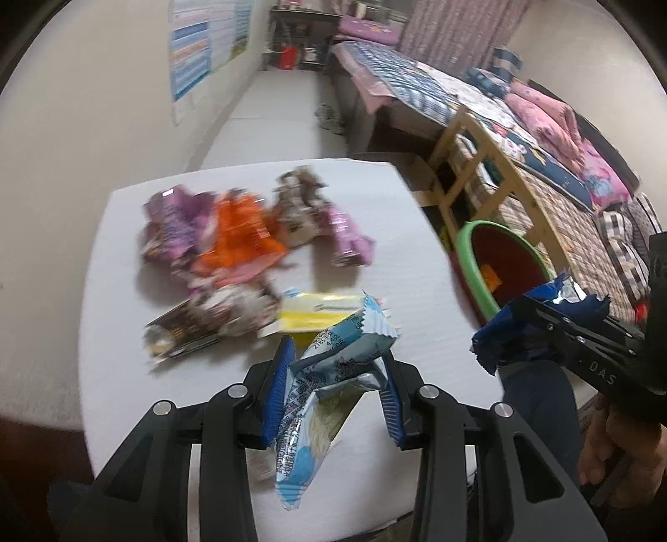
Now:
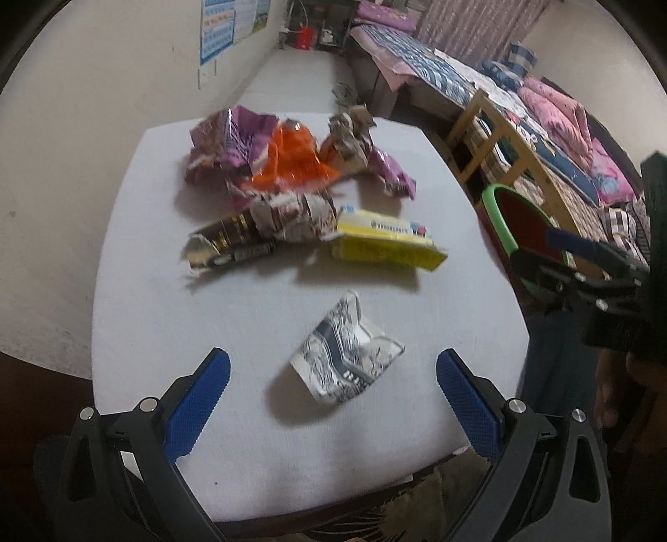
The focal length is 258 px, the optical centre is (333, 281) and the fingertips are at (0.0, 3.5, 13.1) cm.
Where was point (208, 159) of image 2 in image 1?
[154, 248]
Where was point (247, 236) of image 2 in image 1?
[196, 327]
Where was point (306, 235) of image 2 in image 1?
[246, 329]
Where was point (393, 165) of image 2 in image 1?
[349, 226]
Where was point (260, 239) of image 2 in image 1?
[207, 331]
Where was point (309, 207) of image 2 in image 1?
[242, 307]
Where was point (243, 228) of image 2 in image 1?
[193, 318]
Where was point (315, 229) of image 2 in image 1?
[253, 324]
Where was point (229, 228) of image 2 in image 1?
[179, 319]
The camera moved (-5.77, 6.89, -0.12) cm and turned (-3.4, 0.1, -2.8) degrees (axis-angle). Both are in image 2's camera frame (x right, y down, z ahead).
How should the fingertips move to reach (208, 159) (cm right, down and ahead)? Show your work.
In image 1: (154, 248)
Lens distortion: too large to triangulate
Depth ≈ 22.4 cm
Right of the camera ≈ -13.1 cm
Down from the camera ≈ -12.7 cm
Offset = (right, down, depth) − fingertips = (-13.1, -12.7, 22.4) − (0.0, 3.5, 13.1) = (-13.1, -16.2, 9.3) cm
Would the fingertips close on that exact spot? no
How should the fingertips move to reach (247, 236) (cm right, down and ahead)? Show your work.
In image 1: (196, 327)
Lens distortion: too large to triangulate
Depth ≈ 23.8 cm
Right of the camera ≈ -8.4 cm
Down from the camera ≈ -4.4 cm
Offset = (right, down, depth) − fingertips = (-8.4, -4.4, 23.8) − (0.0, 3.5, 13.1) = (-8.4, -7.9, 10.7) cm
Would the fingertips close on that exact spot? no
